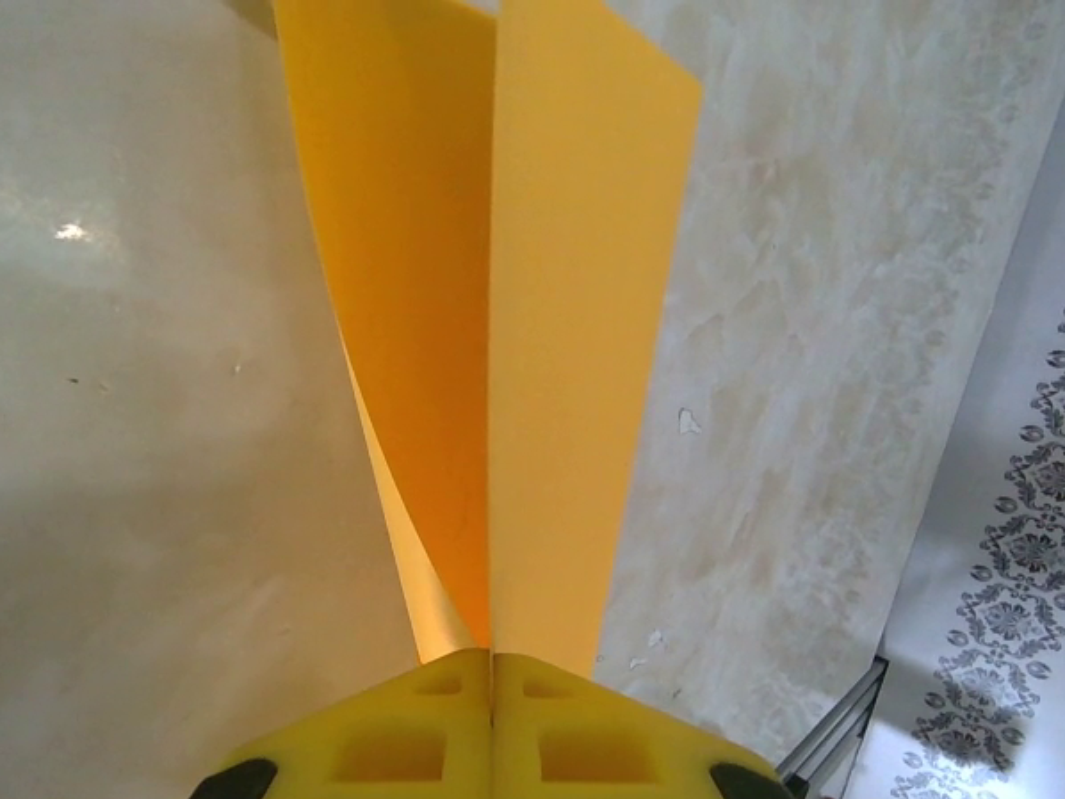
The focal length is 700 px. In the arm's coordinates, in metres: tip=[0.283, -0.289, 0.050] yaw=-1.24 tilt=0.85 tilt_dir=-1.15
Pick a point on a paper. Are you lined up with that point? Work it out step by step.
Paper: pixel (517, 319)
Spot straight below the gripper: (329, 583)
Gap right in the picture ~ 0.042 m
Gap up in the picture ~ 0.037 m
Picture right, in the arm's axes = (cos(yaw), sin(yaw)) = (cos(-1.24), sin(-1.24)) = (0.325, -0.946)
Picture up, in the arm's axes = (-sin(yaw), cos(yaw)) = (0.946, 0.325)
Move = gap right * picture right + gap up * picture up = 0.042 * (0.325, -0.946) + 0.037 * (0.946, 0.325) = (0.049, -0.028) m
Goal = tip + move = (0.283, -0.289) + (0.049, -0.028) = (0.332, -0.317) m
Distance to move = sqrt(0.049**2 + (-0.028)**2) = 0.056 m
Lined up (within 0.02 m)? 0.056 >= 0.02, so no
